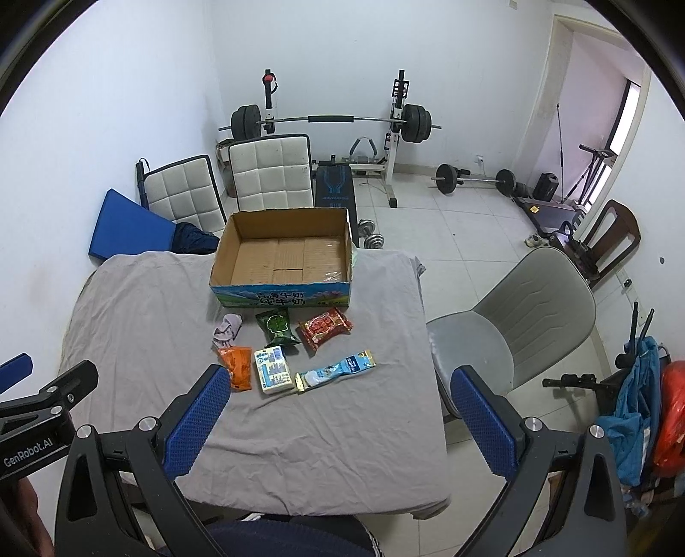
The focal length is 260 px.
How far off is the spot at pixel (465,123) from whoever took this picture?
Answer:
187.1 centimeters
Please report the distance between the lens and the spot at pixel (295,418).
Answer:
49.0 centimeters
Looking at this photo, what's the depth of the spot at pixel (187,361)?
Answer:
54.2 centimeters
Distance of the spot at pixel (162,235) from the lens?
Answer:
100.5 centimeters
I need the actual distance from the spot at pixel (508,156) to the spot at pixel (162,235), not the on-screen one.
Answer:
304.2 centimeters
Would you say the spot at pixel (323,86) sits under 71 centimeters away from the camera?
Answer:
nope
